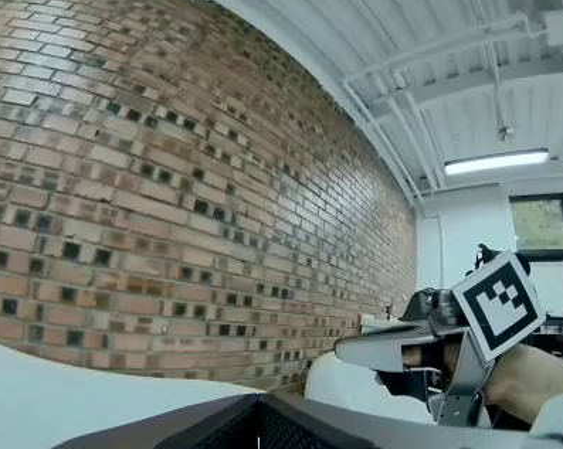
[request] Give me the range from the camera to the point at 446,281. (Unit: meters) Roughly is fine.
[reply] 2.56 meters.
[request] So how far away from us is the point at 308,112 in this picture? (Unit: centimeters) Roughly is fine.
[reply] 134 centimeters.
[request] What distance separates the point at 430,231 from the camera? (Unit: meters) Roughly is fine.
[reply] 2.97 meters.
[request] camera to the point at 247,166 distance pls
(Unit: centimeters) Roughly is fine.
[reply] 90 centimeters.
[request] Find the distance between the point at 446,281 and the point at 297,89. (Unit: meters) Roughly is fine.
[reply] 2.90 meters.
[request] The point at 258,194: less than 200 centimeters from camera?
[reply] Yep.
